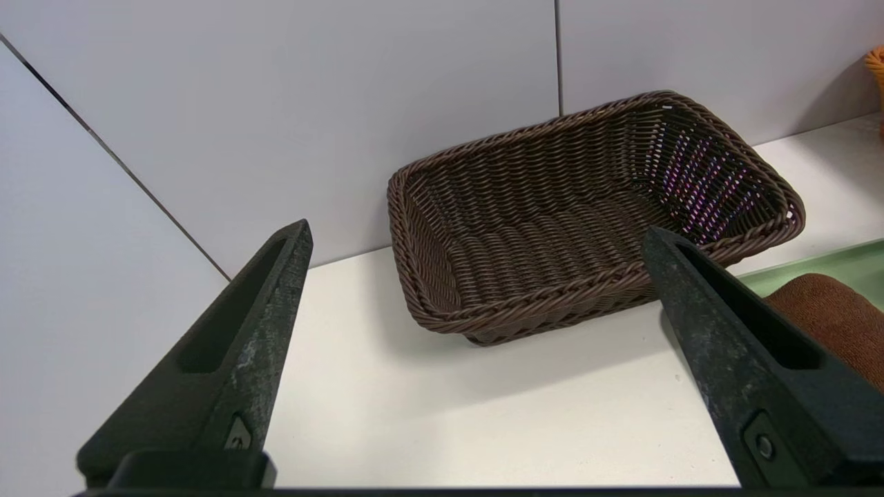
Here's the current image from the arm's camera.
- Do you know how wide the empty brown basket at [552, 290] is?
Options: 10.3 centimetres | 63.4 centimetres | 34.6 centimetres | 18.9 centimetres
- 18.9 centimetres
- Find the depth of the empty brown basket at [552, 290].
Options: 15.7 centimetres | 22.1 centimetres | 11.2 centimetres | 31.0 centimetres
- 31.0 centimetres
- What's the depth to the rolled brown towel at [828, 317]?
Options: 29.2 centimetres | 55.0 centimetres | 103.8 centimetres | 15.5 centimetres
- 29.2 centimetres
- What's the biggest dimension of the empty brown basket at [552, 290]?
Options: 29.7 centimetres | 14.1 centimetres
- 29.7 centimetres
